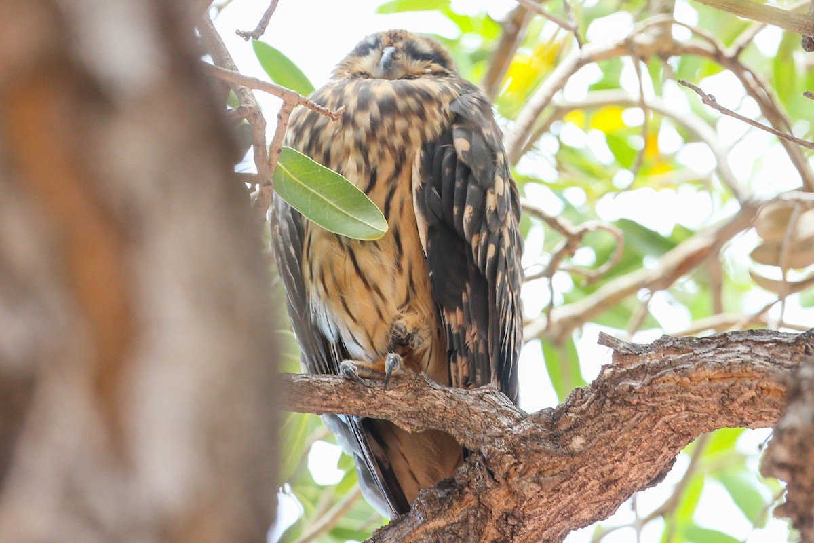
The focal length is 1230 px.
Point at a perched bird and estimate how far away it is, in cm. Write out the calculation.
Location: (418, 255)
Opposite edges: (402, 30), (408, 509)
Apparent size = √((408 − 402)² + (509 − 30)²) = 479 px
Actual size ≈ 33.0 cm
Depth = focal length × actual size / apparent size = 1230 × 33.0 / 479 = 84.7 cm
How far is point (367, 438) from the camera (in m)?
0.833
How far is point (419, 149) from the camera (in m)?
0.857
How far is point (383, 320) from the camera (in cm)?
85.0
